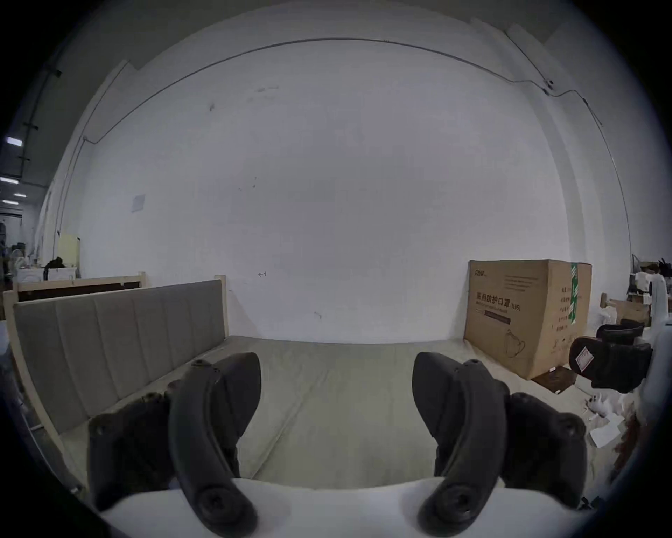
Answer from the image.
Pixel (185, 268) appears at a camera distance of 113.1 cm.
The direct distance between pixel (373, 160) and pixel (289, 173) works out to 50.4 cm.
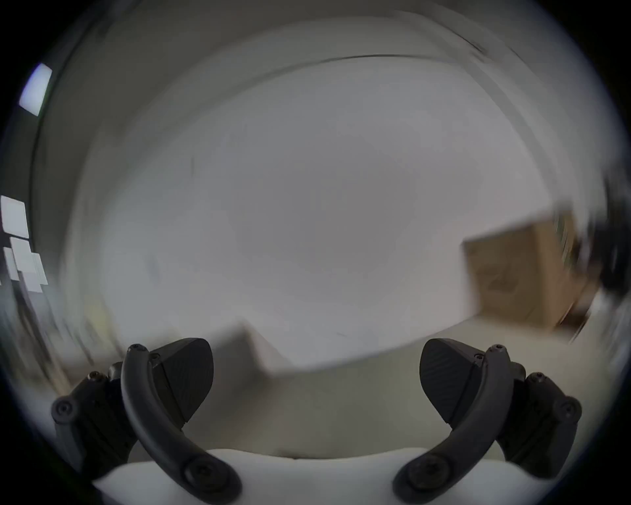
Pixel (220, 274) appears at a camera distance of 124.9 cm.
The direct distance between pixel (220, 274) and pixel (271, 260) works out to 43.3 cm.
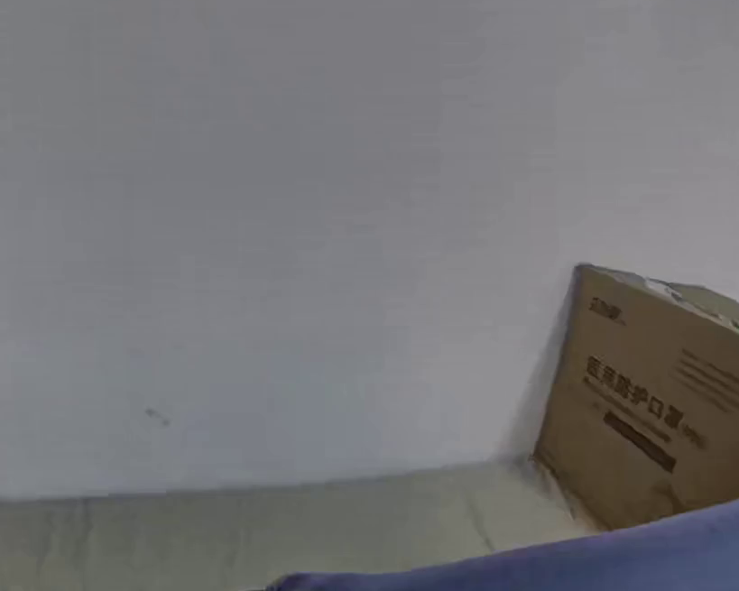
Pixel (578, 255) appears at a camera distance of 115.5 cm.
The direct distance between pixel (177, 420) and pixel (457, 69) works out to 85.2 cm.
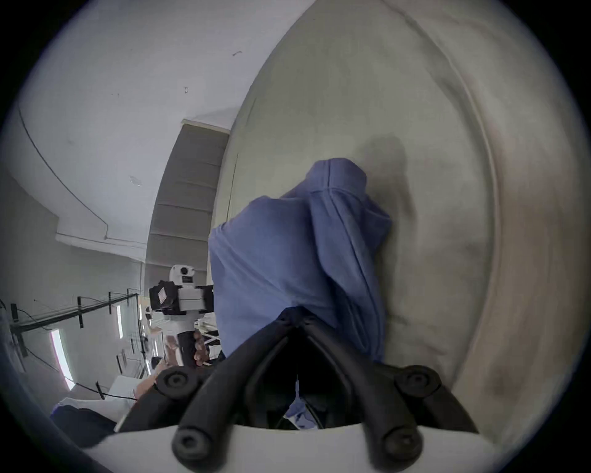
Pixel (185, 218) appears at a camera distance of 82.1 cm.
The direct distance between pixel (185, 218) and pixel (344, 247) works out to 96.5 cm.
